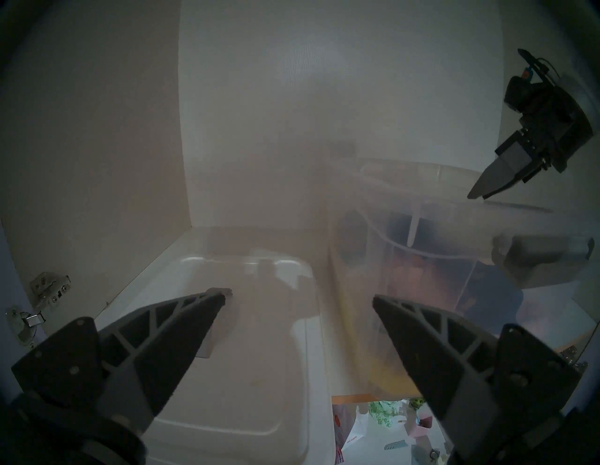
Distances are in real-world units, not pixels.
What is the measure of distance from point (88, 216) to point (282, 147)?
1.537 ft

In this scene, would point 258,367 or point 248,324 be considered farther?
point 248,324

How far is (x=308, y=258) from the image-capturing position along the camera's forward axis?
52.1 cm

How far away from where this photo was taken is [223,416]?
0.194 metres

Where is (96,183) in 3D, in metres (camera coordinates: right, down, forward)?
(-0.315, -0.075, 0.309)

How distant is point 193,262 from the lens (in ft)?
1.546

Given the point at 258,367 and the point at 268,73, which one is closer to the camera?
the point at 258,367

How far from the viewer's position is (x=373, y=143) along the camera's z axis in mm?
623

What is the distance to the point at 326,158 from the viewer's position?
0.631 metres

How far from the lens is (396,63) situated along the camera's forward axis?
0.541 metres

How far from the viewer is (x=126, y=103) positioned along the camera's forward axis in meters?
0.357

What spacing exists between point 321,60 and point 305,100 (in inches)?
4.31

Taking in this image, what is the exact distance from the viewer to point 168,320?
7.2 cm

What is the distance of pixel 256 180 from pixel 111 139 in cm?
37.0

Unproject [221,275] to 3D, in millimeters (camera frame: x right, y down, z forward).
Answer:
(-148, 85, 431)

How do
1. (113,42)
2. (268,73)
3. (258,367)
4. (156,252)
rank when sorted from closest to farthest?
(258,367), (113,42), (156,252), (268,73)

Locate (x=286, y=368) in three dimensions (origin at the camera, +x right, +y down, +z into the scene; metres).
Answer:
(-0.013, 0.159, 0.252)

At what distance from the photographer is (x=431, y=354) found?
68mm

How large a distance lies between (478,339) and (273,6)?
74.3cm

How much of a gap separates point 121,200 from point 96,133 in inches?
4.93

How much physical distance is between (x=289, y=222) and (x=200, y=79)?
462 mm

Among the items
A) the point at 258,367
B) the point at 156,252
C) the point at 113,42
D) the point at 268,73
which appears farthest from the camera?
the point at 268,73

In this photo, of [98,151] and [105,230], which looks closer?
[98,151]
